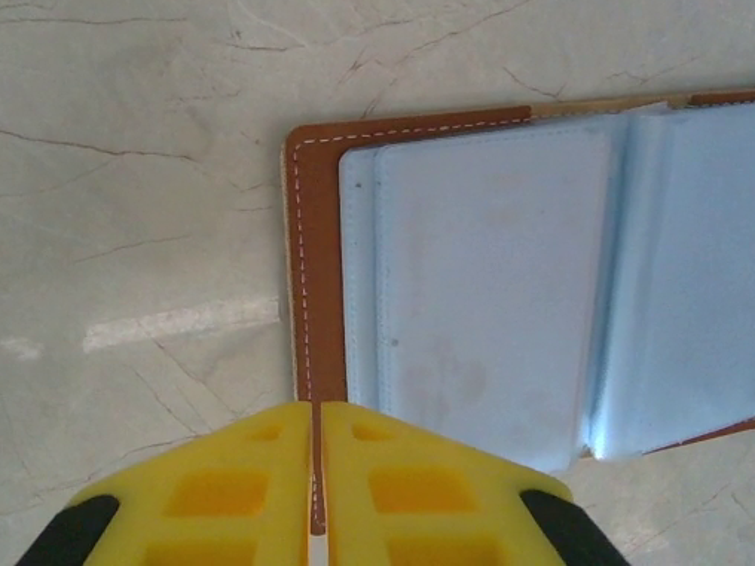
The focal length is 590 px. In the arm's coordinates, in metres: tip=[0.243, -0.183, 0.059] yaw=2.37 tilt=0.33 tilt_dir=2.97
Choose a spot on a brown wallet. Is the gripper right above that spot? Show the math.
Brown wallet: pixel (315, 149)
Going straight down, the gripper lands at: (263, 317)
Error right in the picture ≈ 0.011 m
Error up in the picture ≈ 0.039 m
Picture right, in the arm's axes = (cos(yaw), sin(yaw)) = (cos(2.37), sin(2.37)) = (-0.717, 0.697)
Picture up, in the arm's axes = (-sin(yaw), cos(yaw)) = (-0.697, -0.717)
Move = error right × picture right + error up × picture up = 0.011 × (-0.717, 0.697) + 0.039 × (-0.697, -0.717) = (-0.035, -0.020) m
Goal = tip + move = (0.243, -0.183) + (-0.035, -0.020) = (0.208, -0.203) m
Length of the move = √((-0.035)² + (-0.020)²) = 0.040 m
Lined up (within 0.02 m)? 0.040 ≥ 0.02, so no
